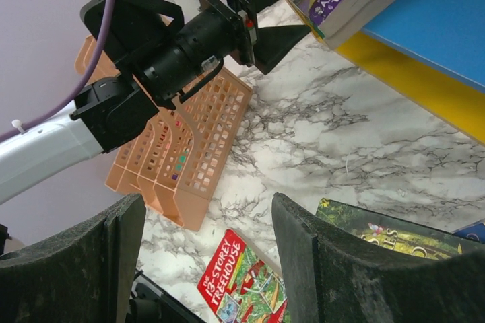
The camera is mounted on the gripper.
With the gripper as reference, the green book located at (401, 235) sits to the right.
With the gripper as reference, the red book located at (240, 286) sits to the right.
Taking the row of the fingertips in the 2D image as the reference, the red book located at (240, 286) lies below it.
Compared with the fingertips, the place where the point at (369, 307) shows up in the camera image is lower.
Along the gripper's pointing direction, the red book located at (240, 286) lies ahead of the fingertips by 2.5 inches.
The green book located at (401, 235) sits 10.2 inches from the camera.
